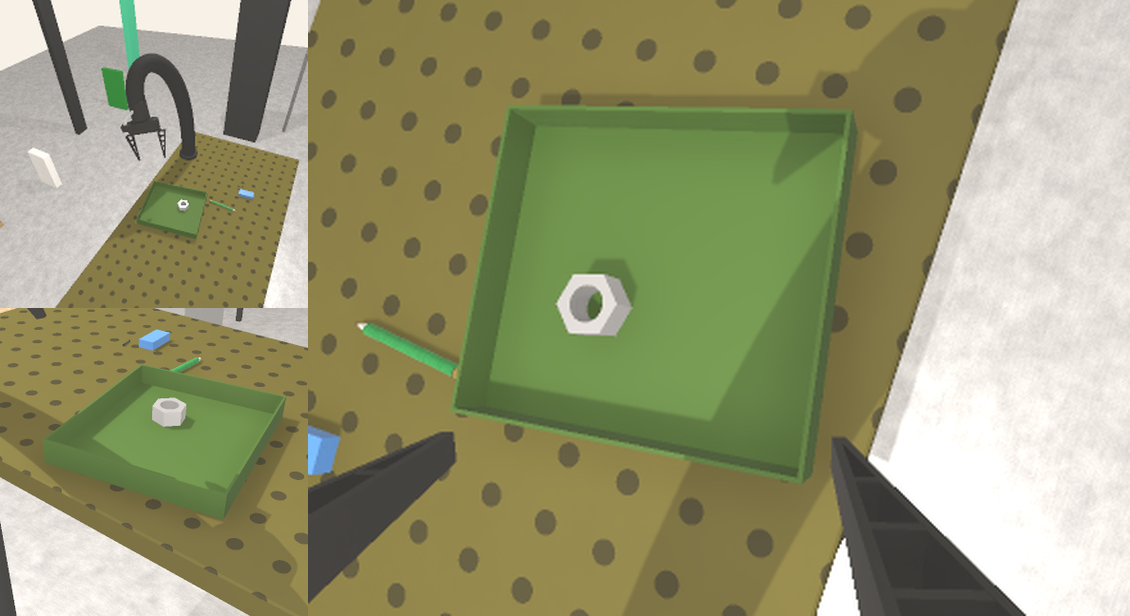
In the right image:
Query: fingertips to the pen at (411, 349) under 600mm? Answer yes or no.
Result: Yes.
